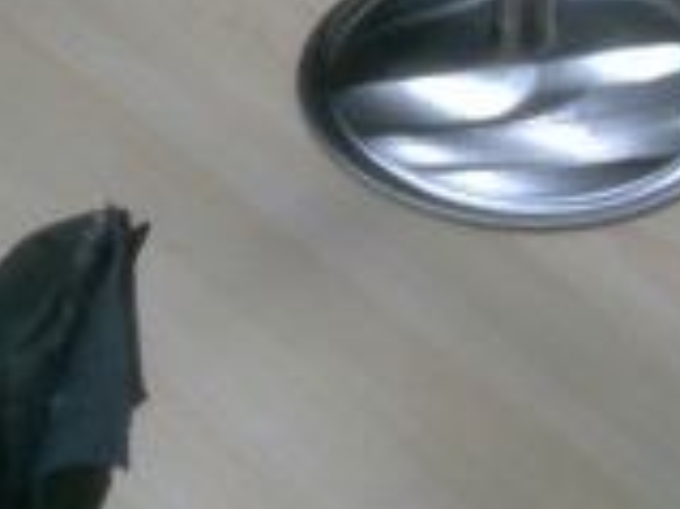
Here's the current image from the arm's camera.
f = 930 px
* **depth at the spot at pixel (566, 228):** 26 centimetres
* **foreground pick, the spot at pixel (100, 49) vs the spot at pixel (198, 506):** The spot at pixel (198, 506)
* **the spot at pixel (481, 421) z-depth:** 22 centimetres
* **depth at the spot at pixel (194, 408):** 23 centimetres
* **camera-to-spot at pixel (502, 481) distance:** 21 centimetres
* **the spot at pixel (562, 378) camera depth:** 23 centimetres
